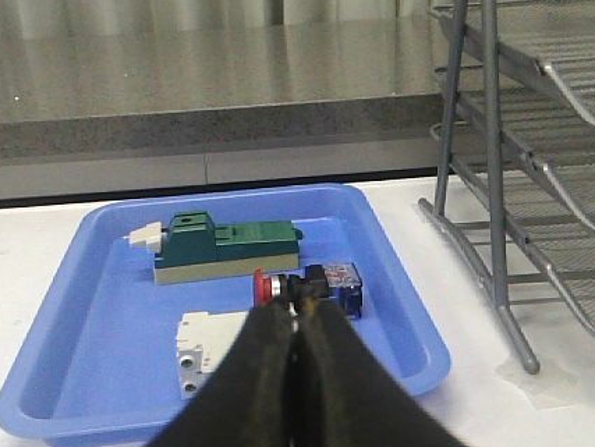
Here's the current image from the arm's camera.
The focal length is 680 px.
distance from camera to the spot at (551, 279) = 16.3 in
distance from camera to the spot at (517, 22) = 25.1 in
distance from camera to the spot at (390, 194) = 28.1 in
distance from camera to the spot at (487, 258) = 22.0 in
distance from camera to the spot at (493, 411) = 16.0 in
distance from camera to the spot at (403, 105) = 28.1 in
